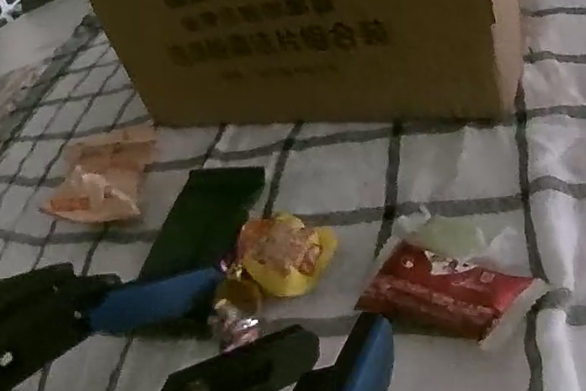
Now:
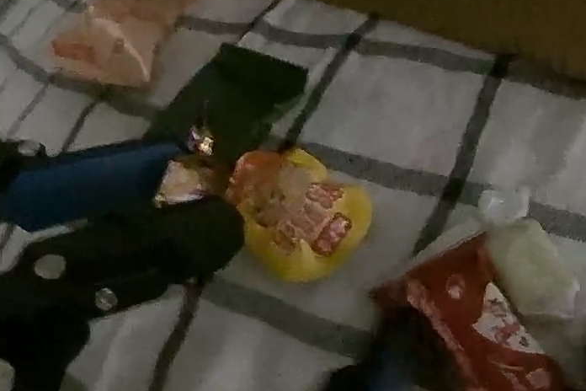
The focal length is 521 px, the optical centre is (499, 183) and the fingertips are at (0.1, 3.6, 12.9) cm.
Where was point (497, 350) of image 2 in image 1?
[453, 276]
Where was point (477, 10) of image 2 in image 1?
[369, 92]
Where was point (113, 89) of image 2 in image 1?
[110, 227]
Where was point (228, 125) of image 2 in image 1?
[217, 221]
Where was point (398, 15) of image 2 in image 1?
[315, 115]
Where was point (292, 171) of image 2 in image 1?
[279, 225]
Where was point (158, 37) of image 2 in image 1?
[137, 180]
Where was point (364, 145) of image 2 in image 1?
[318, 206]
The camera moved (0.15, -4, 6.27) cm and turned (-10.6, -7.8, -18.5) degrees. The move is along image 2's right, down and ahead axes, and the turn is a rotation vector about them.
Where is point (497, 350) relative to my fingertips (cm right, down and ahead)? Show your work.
Same point in image 1: (453, 276)
Lens distortion: small
With the camera's turn undone = (453, 276) rotated by (10.6, 7.8, 18.5) degrees = (512, 172)
Disparity in y = 172 - 350 = -178 px
Pixels from centre = 172 - 183 = -11 px
Depth = (focal length * move down - pixels from centre * move ahead) / disparity = (521 * (-4) - (-11) * 6.27) / (-178) = (-2084 - (-68.97)) / (-178) = -2015.03 / (-178) = 11.3 cm
Right of the camera = (x - centre x) * depth / focal length = (497 - 499) * 11.3 / 521 = 0.0 cm
Down from the camera = (y - centre y) * depth / focal length = (350 - 183) * 11.3 / 521 = 3.6 cm
Offset = (right, down, depth) - fingertips = (0.0, 3.6, 11.3) - (0.1, 3.6, 12.9) = (-0.1, 0.0, -1.6) cm
Between the fingers? yes
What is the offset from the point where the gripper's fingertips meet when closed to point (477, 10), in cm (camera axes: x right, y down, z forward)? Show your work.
Same point in image 1: (369, 92)
Lens distortion: small
With the camera's turn undone = (369, 92) rotated by (10.6, 7.8, 18.5) degrees = (488, -35)
Disparity in y = -35 - 10 = -45 px
Pixels from centre = -35 - 183 = -218 px
Depth = (focal length * move down - pixels from centre * move ahead) / disparity = (521 * (-4) - (-218) * 6.27) / (-45) = (-2084 - (-1366.86)) / (-45) = -717.14 / (-45) = 15.9 cm
Right of the camera ~ -0.7 cm
Down from the camera ~ -5.5 cm
Offset = (right, down, depth) - fingertips = (-0.7, -5.5, 15.9) - (0.1, 3.6, 12.9) = (-0.8, -9.1, 3.0) cm
Between the fingers? no
